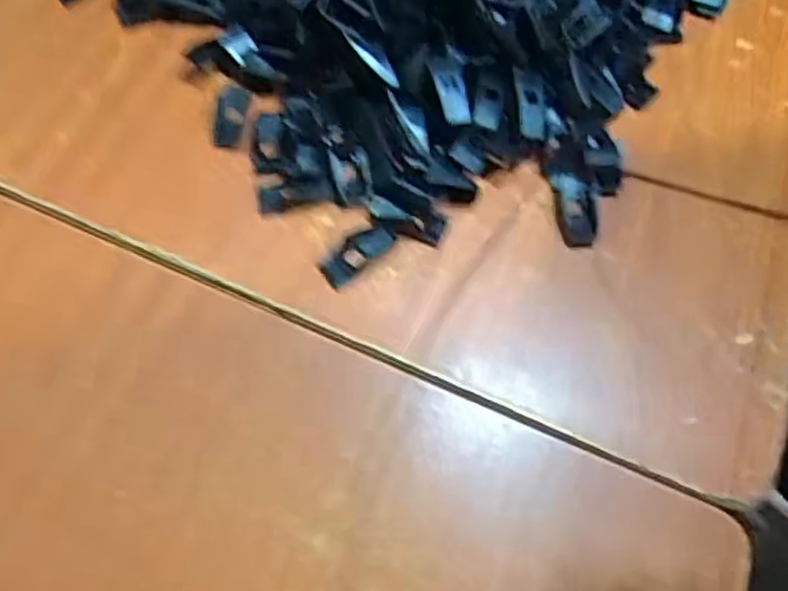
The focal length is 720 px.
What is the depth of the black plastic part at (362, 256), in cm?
36.9
